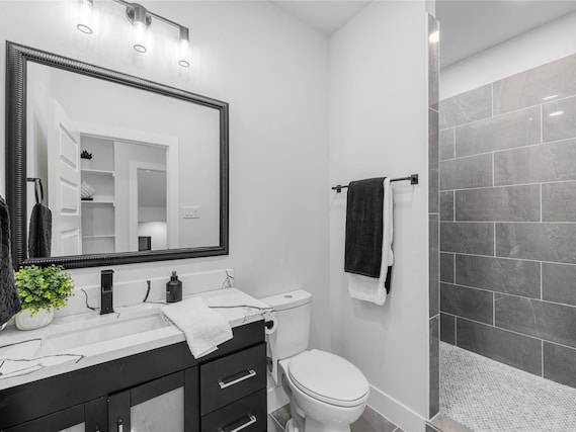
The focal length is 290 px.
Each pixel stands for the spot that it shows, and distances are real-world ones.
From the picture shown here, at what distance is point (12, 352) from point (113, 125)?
98 cm

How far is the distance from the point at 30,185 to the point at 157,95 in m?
0.69

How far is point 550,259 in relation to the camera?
2029 mm

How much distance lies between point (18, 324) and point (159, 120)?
3.43ft

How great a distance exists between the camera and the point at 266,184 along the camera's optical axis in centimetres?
190

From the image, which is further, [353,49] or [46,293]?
[353,49]

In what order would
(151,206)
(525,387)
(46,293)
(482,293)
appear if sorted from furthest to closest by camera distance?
(482,293)
(525,387)
(151,206)
(46,293)

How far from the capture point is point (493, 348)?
2321 mm

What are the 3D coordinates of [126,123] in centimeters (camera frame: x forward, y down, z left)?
(143, -45, 79)

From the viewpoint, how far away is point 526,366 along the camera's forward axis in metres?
2.15

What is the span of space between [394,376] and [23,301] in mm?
1880

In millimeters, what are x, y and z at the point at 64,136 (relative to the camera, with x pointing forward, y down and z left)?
(1283, -350, 979)

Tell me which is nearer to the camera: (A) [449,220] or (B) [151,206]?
(B) [151,206]

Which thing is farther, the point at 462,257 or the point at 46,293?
the point at 462,257

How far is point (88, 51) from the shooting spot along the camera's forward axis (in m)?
1.32

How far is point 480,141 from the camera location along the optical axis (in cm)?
241

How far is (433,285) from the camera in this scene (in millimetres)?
1619

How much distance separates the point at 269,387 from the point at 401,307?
97cm

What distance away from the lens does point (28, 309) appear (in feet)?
3.51

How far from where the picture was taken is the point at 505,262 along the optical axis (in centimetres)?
225

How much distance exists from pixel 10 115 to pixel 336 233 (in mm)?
1864

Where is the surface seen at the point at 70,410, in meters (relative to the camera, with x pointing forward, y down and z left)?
(0.90, 0.60, 0.67)

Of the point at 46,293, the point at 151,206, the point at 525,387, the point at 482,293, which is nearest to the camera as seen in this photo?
the point at 46,293
